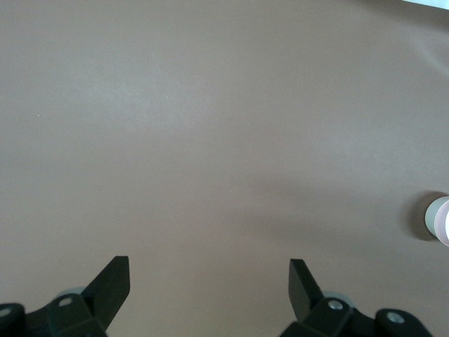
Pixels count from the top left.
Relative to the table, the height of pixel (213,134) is 0.000 m.
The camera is 0.612 m above the table.
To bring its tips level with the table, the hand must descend 0.455 m.
